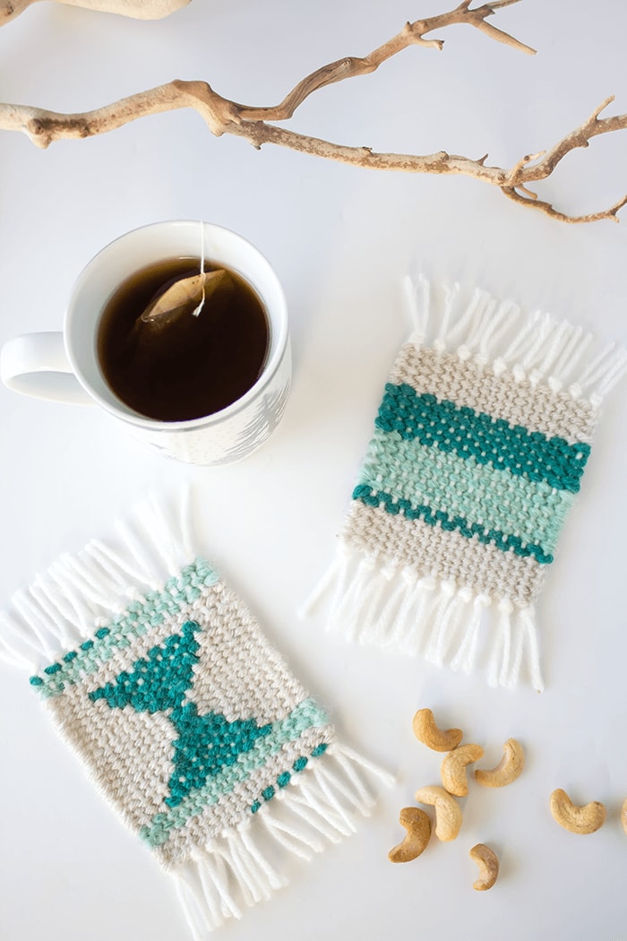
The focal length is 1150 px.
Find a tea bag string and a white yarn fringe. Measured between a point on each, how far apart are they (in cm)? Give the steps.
Tea bag string: pixel (202, 270), depth ≈ 45.8 cm
White yarn fringe: pixel (428, 618), depth ≈ 51.4 cm
Difference in the image plane ≈ 17.4 cm
Depth difference = 51.4 − 45.8 = 5.6 cm
Straight-line distance = √(difference in the image plane² + depth difference²) = √(17.4² + 5.6²) = 18.3 cm
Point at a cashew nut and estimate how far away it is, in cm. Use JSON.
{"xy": [442, 810], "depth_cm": 49.3}
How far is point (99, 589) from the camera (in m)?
0.511
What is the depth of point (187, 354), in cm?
46.4
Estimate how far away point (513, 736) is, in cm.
50.8
